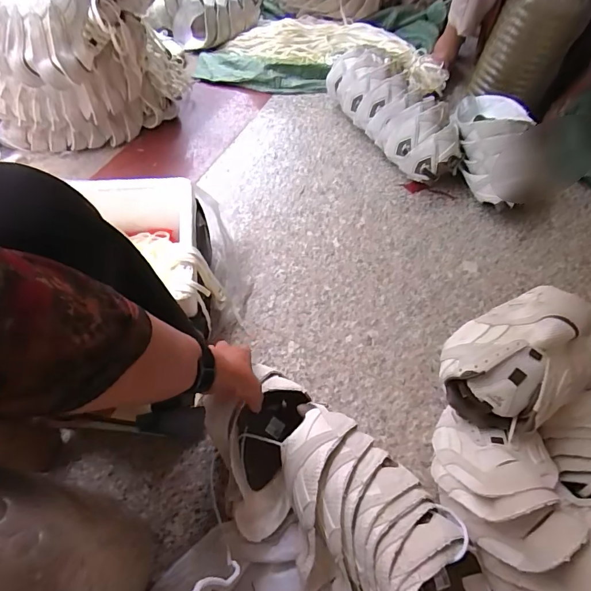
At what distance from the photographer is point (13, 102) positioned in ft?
3.05

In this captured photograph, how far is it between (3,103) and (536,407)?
1.21 metres

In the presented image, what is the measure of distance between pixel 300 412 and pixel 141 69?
85.5 centimetres

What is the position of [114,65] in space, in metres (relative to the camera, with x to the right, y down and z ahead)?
(-0.400, -0.507, 0.906)

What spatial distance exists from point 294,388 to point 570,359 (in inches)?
14.77

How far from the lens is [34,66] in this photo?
824 millimetres

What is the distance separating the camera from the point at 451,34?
1.05 metres

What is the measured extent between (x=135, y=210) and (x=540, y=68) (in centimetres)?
95.8

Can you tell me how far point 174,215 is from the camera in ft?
2.46

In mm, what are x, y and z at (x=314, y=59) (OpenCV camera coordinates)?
(54, -680, 1183)

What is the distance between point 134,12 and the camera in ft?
3.19

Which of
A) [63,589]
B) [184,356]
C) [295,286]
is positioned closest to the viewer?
[63,589]

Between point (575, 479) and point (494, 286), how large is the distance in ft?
1.27

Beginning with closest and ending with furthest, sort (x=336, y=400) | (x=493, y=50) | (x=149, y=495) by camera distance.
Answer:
(x=149, y=495) → (x=336, y=400) → (x=493, y=50)

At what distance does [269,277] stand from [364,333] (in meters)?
0.22

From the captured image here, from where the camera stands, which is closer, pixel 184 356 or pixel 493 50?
pixel 184 356

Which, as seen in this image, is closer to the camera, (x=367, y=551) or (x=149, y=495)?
(x=367, y=551)

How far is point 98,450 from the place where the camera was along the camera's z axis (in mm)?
625

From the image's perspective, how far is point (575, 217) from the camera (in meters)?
0.94

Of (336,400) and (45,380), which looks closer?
(45,380)

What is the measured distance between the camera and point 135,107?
3.281ft

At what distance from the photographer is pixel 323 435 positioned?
536mm

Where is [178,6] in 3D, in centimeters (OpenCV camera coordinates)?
(-37.8, -93.5, 132.7)
